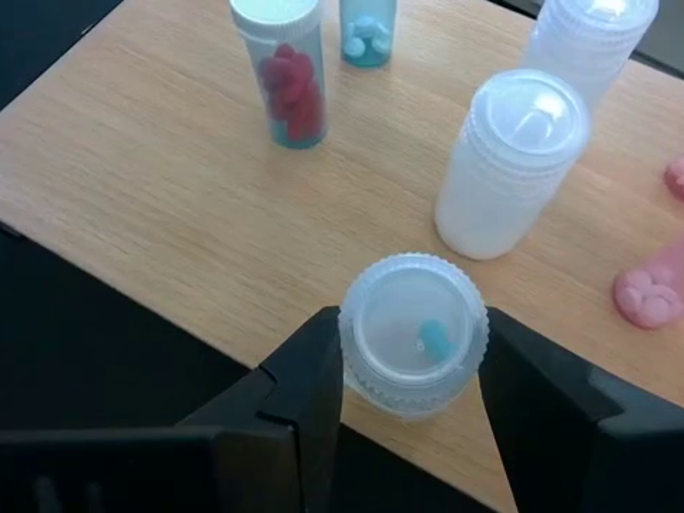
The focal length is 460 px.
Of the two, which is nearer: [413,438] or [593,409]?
[593,409]

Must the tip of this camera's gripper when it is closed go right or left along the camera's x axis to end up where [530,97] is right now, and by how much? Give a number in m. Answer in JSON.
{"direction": "right", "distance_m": 0.030}

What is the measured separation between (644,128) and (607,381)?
0.167m

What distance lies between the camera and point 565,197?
176mm

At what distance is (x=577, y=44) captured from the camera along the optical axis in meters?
0.142

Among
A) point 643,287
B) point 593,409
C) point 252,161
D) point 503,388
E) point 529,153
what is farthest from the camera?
point 252,161

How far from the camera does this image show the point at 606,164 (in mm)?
181

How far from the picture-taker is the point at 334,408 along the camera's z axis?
0.089m

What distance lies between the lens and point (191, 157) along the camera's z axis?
0.620 ft

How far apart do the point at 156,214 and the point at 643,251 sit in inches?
7.26

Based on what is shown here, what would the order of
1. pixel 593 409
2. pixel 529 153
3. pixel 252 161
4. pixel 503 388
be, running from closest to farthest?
pixel 593 409 < pixel 503 388 < pixel 529 153 < pixel 252 161

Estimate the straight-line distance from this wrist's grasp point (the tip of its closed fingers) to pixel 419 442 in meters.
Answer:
0.056

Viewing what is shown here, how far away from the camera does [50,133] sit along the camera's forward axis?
7.64 inches

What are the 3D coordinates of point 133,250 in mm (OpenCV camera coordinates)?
(-75, -2, 174)

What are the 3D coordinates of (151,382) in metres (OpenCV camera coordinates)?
(-0.079, 0.053, 0.199)

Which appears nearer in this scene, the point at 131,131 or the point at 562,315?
the point at 562,315

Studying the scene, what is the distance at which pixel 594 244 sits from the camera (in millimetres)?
168

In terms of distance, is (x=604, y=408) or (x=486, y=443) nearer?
(x=604, y=408)

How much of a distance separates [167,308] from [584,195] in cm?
16.2

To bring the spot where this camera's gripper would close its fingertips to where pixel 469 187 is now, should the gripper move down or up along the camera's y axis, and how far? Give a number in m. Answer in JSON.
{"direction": "up", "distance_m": 0.039}

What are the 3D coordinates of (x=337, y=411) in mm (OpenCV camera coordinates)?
(-1, 31, 93)

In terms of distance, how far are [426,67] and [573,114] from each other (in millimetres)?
102

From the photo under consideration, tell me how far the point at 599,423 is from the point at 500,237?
0.100 m

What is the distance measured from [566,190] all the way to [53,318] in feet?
0.733

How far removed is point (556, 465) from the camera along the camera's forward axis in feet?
0.220

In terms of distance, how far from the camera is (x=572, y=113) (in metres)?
0.117

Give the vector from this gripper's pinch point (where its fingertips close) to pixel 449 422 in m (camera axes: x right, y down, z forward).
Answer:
(0.016, 0.035, 0.039)
